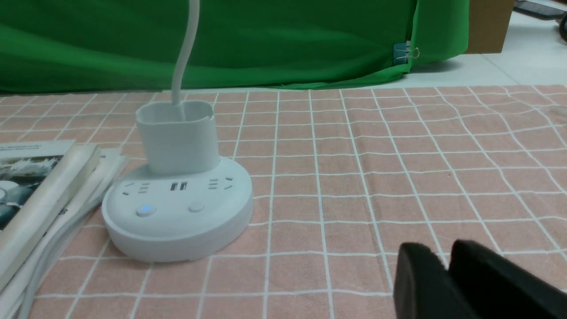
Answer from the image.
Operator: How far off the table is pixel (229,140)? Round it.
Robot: 0 inches.
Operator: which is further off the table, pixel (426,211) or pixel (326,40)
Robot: Pixel (326,40).
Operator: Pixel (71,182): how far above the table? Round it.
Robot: 1 inch.
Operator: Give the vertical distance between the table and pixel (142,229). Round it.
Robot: 1 inch.
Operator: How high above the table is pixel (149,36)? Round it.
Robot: 3 inches.
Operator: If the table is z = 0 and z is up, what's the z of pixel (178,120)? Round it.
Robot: 3 inches.
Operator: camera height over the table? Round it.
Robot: 10 inches.
